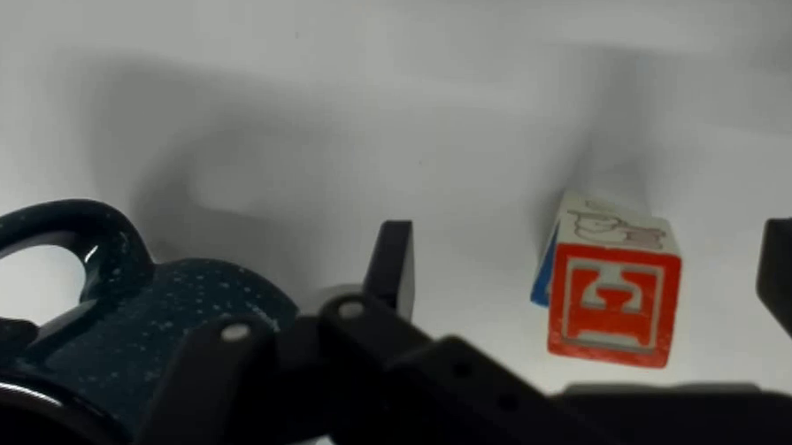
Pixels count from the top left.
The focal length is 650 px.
What's the minimum gripper opening that fits around the red-faced square block located at column 616, row 286? Reply in plain English.
Answer:
Approximately 2.9 centimetres.
Along the viewing direction, how far away is the red-faced square block located at column 616, row 286? Reply in plain English.
Answer:
That's 15.6 centimetres.
From the camera, how far is the dark glossy mug located at column 29, row 396? Reply in plain English.
Answer:
Maybe 15.7 centimetres.
how far apart the dark glossy mug located at column 29, row 396 and the red-faced square block located at column 616, row 286
Reply in plain English.
Answer:
14.4 centimetres
